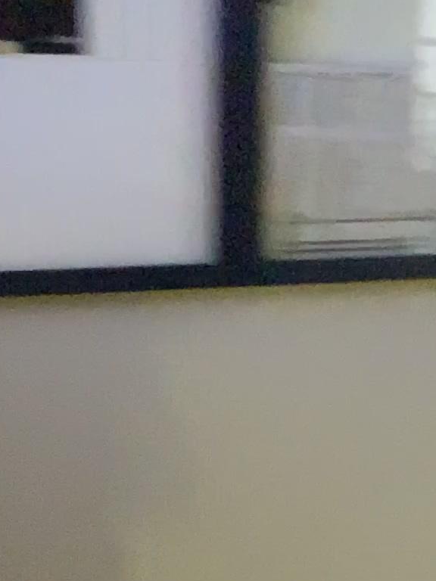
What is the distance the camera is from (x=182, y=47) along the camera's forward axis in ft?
7.71

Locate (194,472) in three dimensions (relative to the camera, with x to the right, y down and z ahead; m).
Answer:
(-0.05, 0.40, 2.62)

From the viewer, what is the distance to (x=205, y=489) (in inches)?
104

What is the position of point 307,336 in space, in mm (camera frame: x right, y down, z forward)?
(194, 100, 2598)

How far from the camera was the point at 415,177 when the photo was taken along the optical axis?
2.52m

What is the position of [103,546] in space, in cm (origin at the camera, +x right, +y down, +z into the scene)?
(-25, 56, 262)

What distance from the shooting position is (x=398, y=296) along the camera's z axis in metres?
2.61

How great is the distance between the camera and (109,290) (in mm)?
2462

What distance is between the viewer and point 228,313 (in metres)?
2.54

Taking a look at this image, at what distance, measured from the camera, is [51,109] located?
2352 millimetres

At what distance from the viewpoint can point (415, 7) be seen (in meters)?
2.44

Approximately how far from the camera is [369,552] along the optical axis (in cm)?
277
